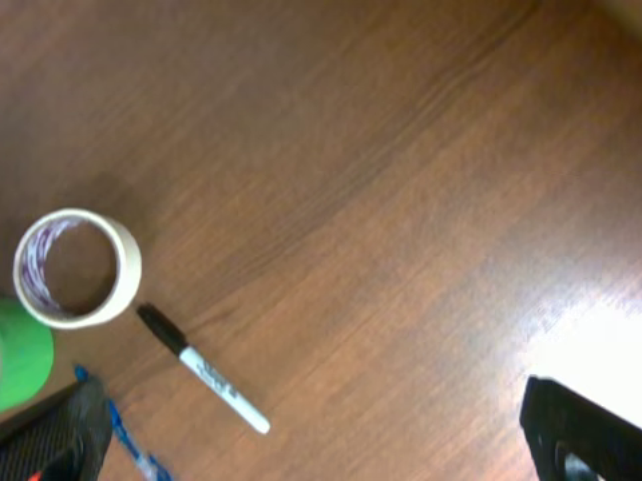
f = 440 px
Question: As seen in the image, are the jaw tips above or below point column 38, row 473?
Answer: Above

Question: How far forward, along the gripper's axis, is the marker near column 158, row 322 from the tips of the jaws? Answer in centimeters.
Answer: 20.7 cm

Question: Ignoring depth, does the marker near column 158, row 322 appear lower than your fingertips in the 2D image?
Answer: No

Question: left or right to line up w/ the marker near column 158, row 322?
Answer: Left

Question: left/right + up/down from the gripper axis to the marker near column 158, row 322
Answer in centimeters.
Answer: 12.7 cm left / 12.8 cm down

